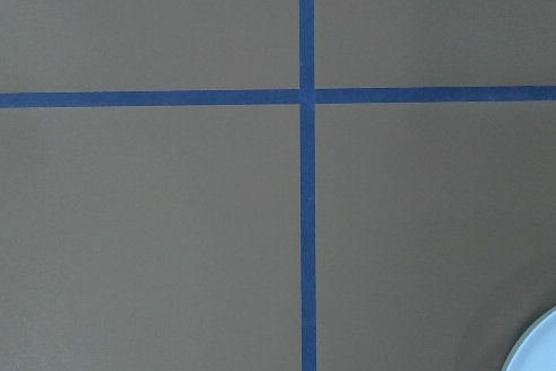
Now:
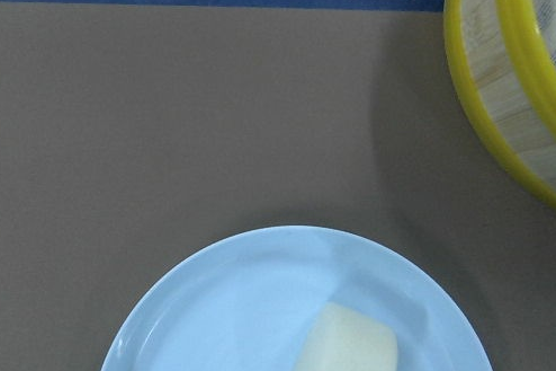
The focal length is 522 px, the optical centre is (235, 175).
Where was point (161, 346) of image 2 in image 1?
[527, 365]
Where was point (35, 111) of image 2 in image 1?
[414, 190]
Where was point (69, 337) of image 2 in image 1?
[450, 358]
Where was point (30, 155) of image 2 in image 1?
[413, 224]
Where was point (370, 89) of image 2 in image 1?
out of view
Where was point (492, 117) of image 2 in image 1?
out of view
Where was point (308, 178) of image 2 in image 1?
out of view
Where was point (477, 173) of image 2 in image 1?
out of view
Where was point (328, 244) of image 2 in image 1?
out of view
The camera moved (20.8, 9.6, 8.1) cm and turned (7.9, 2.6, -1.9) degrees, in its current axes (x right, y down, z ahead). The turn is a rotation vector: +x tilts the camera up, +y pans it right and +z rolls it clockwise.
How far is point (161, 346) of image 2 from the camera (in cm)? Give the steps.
In image 1: (527, 365)
Lens distortion: small
Corrected for the turn = (527, 365) rotated by (-7.9, -2.6, 1.9) degrees = (506, 455)
Parallax in x = 506 − 161 = 345 px
Pixels from centre = 506 − 235 = 271 px
Depth = (focal length × move right − pixels from centre × move ahead) / parallax = (522 × 20.8 − 271 × 8.1) / 345 = (10857.6 − 2195.1) / 345 = 8662.5 / 345 = 25.1 cm
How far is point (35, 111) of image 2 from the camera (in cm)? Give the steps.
In image 1: (414, 190)
Lens distortion: small
Corrected for the turn = (414, 190) rotated by (-7.9, -2.6, 1.9) degrees = (388, 268)
Parallax in x = 388 − 35 = 353 px
Pixels from centre = 388 − 235 = 153 px
Depth = (focal length × move right − pixels from centre × move ahead) / parallax = (522 × 20.8 − 153 × 8.1) / 353 = (10857.6 − 1239.3) / 353 = 9618.3 / 353 = 27.2 cm
